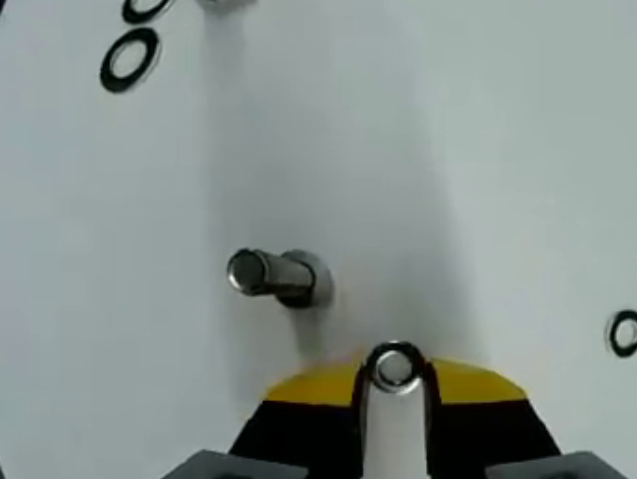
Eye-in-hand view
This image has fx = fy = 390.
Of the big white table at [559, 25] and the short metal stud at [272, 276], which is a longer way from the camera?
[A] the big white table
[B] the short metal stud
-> [A]
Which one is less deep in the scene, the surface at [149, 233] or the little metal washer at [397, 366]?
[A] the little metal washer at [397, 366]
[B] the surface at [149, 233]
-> [A]
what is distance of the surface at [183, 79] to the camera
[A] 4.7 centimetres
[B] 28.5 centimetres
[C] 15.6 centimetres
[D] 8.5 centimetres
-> [C]
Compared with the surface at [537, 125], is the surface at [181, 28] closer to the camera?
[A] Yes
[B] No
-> [B]
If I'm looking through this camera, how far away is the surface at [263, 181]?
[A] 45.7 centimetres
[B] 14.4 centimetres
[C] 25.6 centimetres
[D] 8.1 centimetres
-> [B]
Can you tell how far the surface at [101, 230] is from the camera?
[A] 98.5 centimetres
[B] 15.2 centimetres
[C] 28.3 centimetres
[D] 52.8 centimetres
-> [B]
